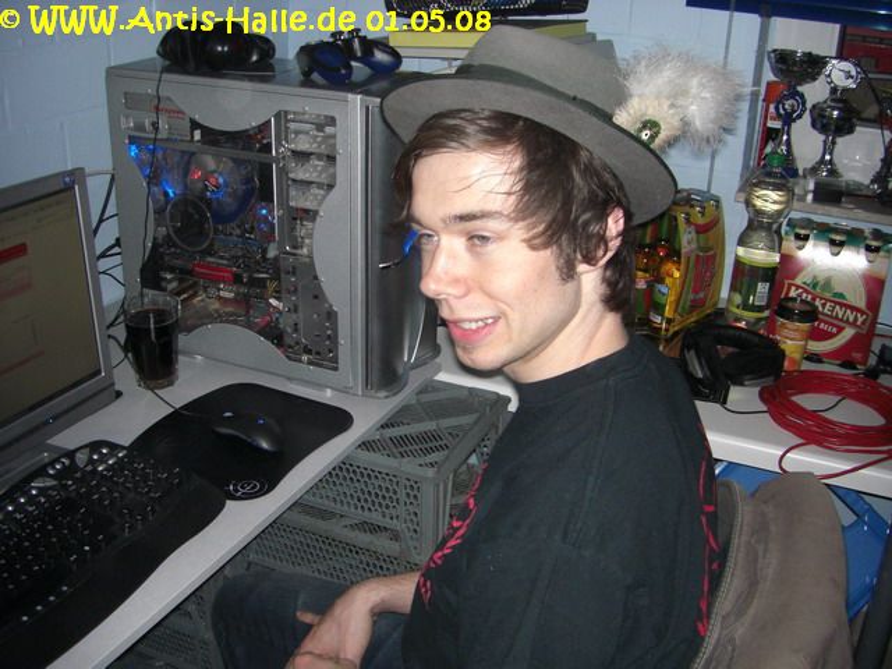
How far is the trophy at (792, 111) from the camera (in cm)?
173.4
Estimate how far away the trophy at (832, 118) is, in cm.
170.8
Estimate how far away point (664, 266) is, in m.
1.76
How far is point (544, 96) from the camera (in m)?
0.86
